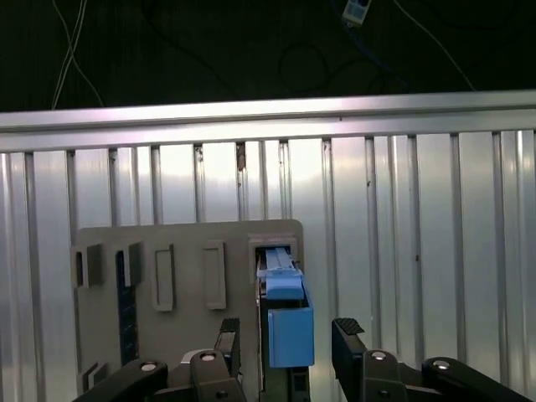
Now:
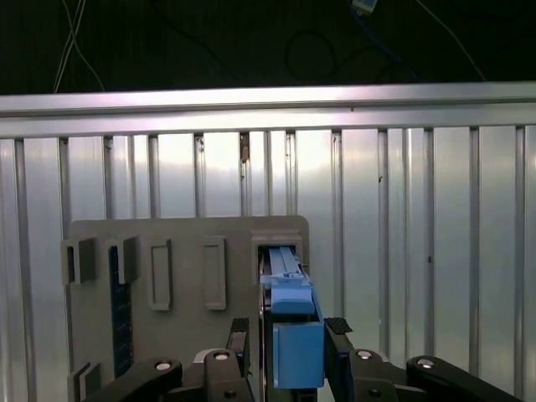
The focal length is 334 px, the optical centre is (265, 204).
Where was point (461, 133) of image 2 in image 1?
[442, 139]
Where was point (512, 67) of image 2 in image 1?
[498, 75]
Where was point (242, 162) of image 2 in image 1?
[239, 170]
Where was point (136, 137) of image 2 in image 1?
[139, 149]
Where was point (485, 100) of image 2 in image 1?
[463, 108]
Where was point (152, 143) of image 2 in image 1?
[154, 154]
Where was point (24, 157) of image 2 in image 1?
[34, 169]
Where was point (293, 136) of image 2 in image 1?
[286, 145]
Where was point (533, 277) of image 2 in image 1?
[513, 272]
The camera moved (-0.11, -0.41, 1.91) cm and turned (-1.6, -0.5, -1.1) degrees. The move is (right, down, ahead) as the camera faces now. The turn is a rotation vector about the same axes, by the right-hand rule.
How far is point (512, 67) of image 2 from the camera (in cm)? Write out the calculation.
Match in image 1: (498, 75)
Lens distortion: small
Without the rotation = (498, 75) rotated by (1.6, 0.5, 1.1) degrees = (508, 68)
Parallax in x = 508 − 512 = -4 px, too small to triangulate
Estimated depth ≈ 108.5 cm
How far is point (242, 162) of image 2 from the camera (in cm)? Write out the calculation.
Match in image 1: (239, 170)
Lens distortion: small
Without the rotation = (239, 170) rotated by (1.6, 0.5, 1.1) degrees = (243, 160)
Parallax in y = 160 − 162 = -2 px, too small to triangulate
Estimated depth ≈ 29.5 cm
